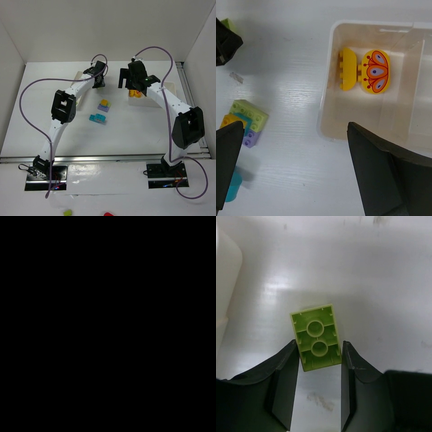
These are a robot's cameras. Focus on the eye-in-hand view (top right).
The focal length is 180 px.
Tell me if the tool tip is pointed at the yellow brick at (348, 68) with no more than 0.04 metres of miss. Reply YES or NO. NO
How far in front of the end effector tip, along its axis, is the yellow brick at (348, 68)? 12.8 centimetres
